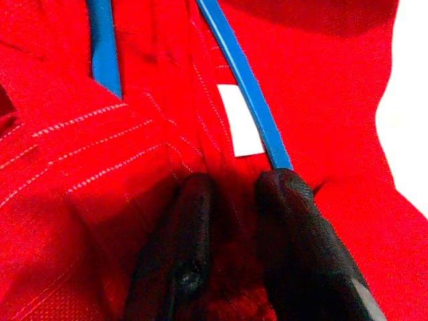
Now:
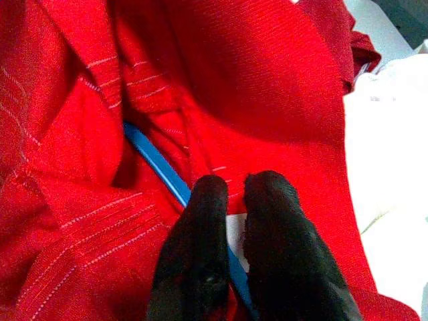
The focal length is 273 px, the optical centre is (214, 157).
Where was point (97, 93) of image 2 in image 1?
out of view
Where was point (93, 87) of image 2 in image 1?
out of view
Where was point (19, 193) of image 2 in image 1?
out of view
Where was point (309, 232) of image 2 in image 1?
on the gripper
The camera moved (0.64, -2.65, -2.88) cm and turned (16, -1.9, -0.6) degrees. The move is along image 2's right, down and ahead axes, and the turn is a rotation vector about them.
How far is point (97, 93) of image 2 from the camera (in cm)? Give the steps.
Match in image 1: out of view, so can't triangulate
Depth ~ 10.3 cm
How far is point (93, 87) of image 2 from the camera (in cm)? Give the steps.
Match in image 1: out of view, so can't triangulate
Depth ~ 10.2 cm
